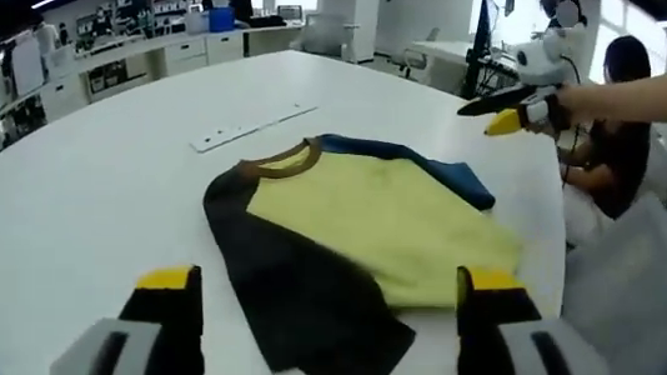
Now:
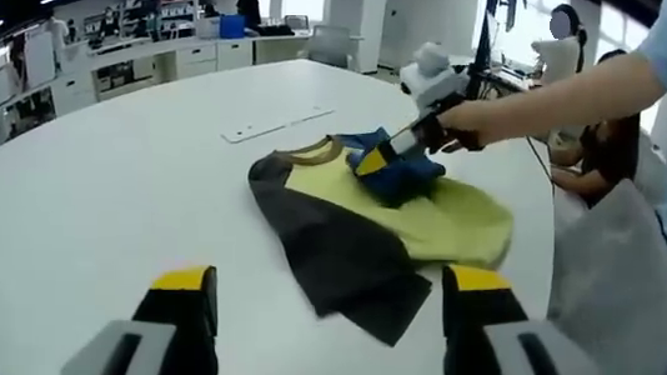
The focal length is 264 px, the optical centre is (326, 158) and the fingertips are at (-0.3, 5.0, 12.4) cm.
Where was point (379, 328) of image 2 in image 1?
out of view
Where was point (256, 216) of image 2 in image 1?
[211, 247]
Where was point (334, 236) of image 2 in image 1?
[298, 276]
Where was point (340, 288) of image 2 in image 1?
[302, 339]
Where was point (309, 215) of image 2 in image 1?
[269, 249]
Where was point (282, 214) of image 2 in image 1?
[239, 247]
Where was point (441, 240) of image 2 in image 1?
[427, 280]
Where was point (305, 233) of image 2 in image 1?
[263, 273]
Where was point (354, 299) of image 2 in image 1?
[318, 353]
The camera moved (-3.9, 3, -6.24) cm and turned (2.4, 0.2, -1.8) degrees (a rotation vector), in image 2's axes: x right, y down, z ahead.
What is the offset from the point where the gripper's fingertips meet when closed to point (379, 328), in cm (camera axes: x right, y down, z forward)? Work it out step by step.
Same point in image 1: out of view, so can't triangulate
Depth by eye ≈ 20.1 cm
Right of the camera ≈ 4.8 cm
Down from the camera ≈ 15.6 cm
From the fingertips = (right, down, depth) - fingertips = (4.8, 15.6, 20.1) - (-0.3, 5.0, 12.4) = (5.1, 10.6, 7.7) cm
If I closed now, would that point be between the fingertips? no
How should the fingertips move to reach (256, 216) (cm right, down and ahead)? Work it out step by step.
Same point in image 1: (211, 247)
Lens distortion: too large to triangulate
Depth by eye ≈ 31.9 cm
Right of the camera ≈ -8.8 cm
Down from the camera ≈ 7.4 cm
From the fingertips = (right, down, depth) - fingertips = (-8.8, 7.4, 31.9) - (-0.3, 5.0, 12.4) = (-8.5, 2.4, 19.5) cm
If I closed now, would that point be between the fingertips? no
